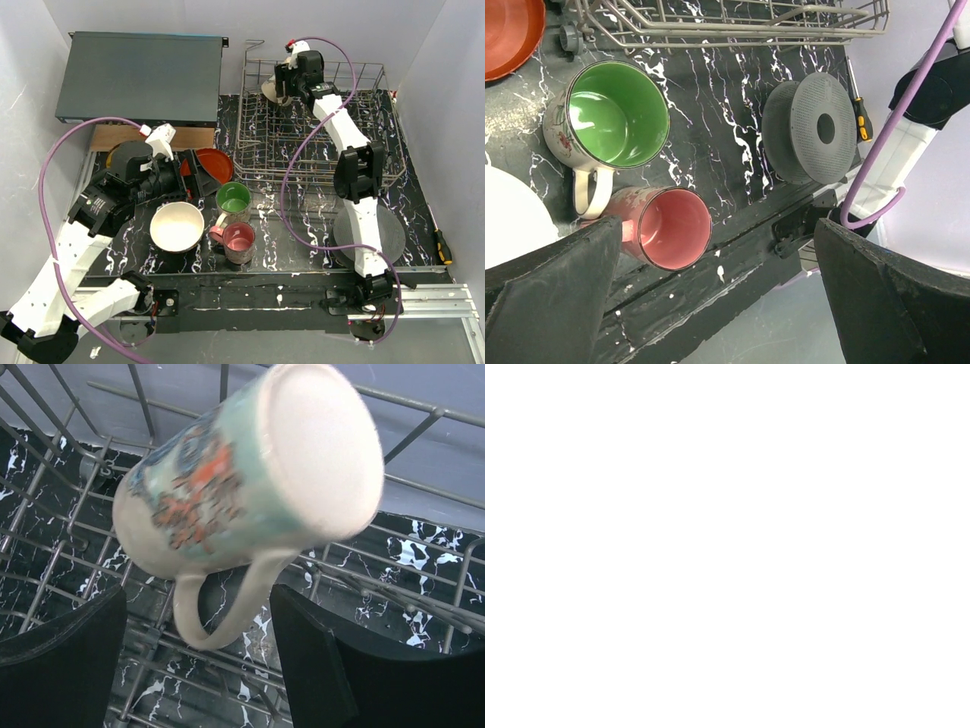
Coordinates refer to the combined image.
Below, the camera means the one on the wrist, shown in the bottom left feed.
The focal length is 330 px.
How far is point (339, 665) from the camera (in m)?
0.077
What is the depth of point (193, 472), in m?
0.119
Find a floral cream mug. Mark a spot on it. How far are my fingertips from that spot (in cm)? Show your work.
Where the fingertips would meet: pixel (198, 591), depth ≈ 14.9 cm
Floral cream mug: pixel (237, 493), depth ≈ 10.5 cm
Forward = object depth - fingertip depth = 10.5 - 14.9 = -4.4 cm
Right of the fingertips ≈ 1.3 cm
Down from the fingertips ≈ -3.7 cm
Distance = √(forward² + right² + down²) = √((-4.4)² + 1.3² + (-3.7)²) = 5.9 cm
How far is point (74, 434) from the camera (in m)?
0.333
